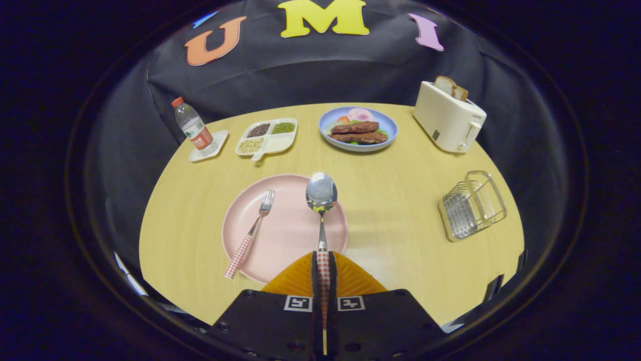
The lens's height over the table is 259 mm.
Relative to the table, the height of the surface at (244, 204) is 15 mm.
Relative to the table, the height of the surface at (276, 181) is 18 mm.
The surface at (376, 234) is 0 mm above the table.
